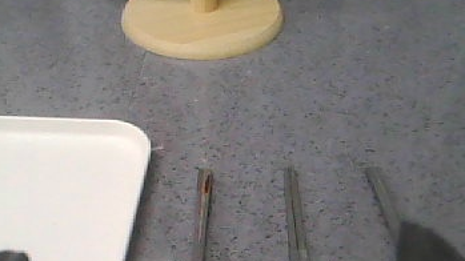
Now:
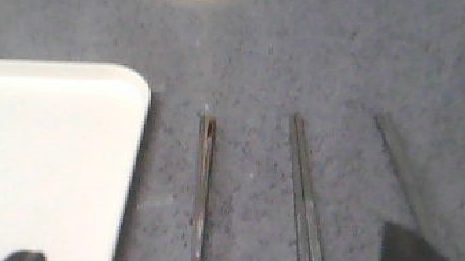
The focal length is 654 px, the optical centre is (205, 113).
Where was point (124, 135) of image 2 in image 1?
[125, 187]
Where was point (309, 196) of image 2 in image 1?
[303, 246]
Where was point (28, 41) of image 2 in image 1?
[34, 98]
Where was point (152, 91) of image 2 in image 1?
[152, 145]
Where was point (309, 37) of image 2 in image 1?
[302, 95]
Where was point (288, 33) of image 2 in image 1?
[282, 91]
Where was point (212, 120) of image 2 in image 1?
[210, 174]
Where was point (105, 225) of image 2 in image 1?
out of view
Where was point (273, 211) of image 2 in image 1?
out of view
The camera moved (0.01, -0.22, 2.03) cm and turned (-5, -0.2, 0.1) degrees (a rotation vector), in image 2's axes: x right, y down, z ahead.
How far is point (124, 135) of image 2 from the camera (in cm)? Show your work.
Same point in image 1: (125, 187)
Lens distortion: small
Without the rotation = (125, 187) rotated by (5, 0.2, -0.1) degrees = (128, 130)
Disparity in y = 130 - 135 = -5 px, too small to triangulate
Depth ≈ 40.2 cm
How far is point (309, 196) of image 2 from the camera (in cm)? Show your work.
Same point in image 1: (303, 246)
Lens distortion: small
Without the rotation = (303, 246) rotated by (5, 0.2, -0.1) degrees = (304, 187)
Disparity in y = 187 - 196 = -9 px, too small to triangulate
Depth ≈ 36.2 cm
